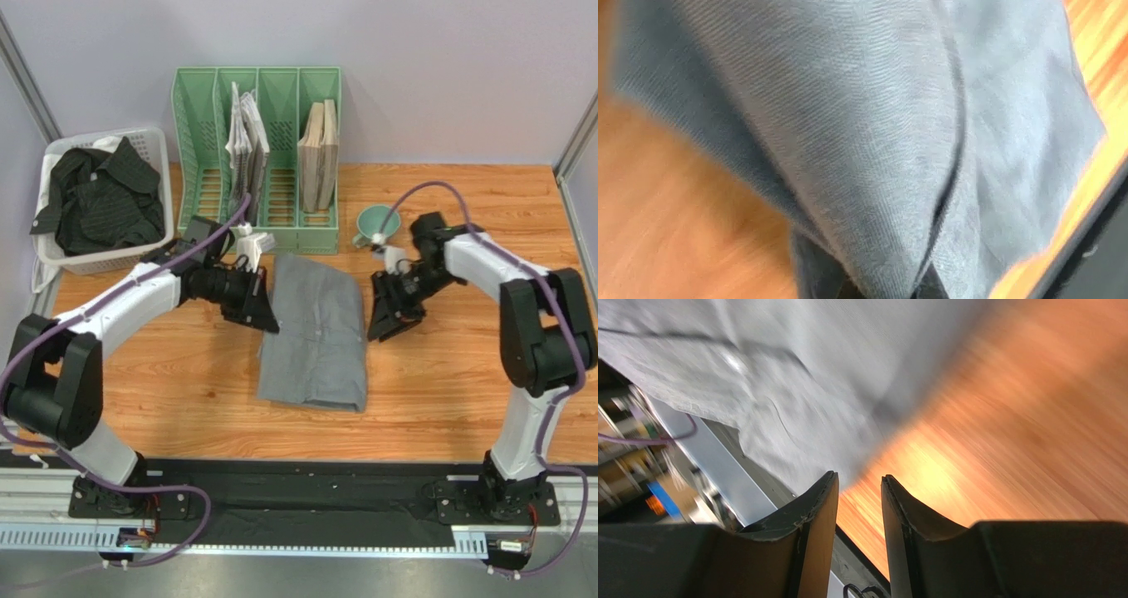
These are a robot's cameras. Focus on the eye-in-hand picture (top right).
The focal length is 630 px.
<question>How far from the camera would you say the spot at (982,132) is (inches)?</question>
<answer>The spot at (982,132) sits about 10.7 in away.</answer>
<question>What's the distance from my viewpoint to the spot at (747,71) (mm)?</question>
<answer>Close to 148 mm.</answer>
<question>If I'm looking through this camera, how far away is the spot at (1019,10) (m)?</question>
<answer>I'd estimate 0.281 m.</answer>
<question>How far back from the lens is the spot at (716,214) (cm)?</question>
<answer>Roughly 23.0 cm.</answer>
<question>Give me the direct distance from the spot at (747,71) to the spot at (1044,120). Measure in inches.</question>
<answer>It's about 7.3 in.</answer>
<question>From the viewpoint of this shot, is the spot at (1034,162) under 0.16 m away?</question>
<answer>No.</answer>
